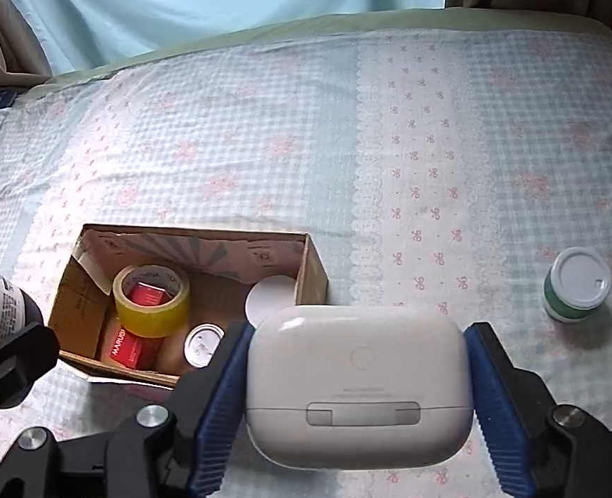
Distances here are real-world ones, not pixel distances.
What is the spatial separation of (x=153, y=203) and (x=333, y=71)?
1.196 ft

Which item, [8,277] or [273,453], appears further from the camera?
[8,277]

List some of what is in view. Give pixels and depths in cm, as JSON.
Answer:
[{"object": "white earbud case", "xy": [360, 385], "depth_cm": 9.9}, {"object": "red packet", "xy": [130, 350], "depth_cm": 47.4}, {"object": "bed", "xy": [497, 136], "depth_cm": 53.7}, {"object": "white lid", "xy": [577, 285], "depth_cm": 36.8}, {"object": "open cardboard box", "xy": [311, 266], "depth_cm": 42.9}, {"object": "yellow tape roll", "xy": [151, 298], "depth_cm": 50.5}]

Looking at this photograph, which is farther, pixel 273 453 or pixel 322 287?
pixel 322 287

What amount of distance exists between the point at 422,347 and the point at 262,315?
365 millimetres

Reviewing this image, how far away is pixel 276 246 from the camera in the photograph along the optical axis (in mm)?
452

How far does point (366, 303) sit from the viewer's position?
0.482m

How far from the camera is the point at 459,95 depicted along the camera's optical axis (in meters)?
0.590

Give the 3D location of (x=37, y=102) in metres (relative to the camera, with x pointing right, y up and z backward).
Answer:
(-0.722, 0.367, -0.929)

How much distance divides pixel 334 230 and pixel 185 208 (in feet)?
0.750

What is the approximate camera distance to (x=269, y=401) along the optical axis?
100 millimetres

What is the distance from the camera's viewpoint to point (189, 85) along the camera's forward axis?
30.15 inches

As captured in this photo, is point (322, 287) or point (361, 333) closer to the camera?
point (361, 333)

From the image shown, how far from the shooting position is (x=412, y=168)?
0.548m

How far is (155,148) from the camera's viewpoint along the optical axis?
70.1 centimetres

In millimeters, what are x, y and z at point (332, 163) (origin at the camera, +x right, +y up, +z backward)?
(36, 118, -586)

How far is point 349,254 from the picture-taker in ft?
1.688

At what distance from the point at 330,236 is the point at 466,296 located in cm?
18.0
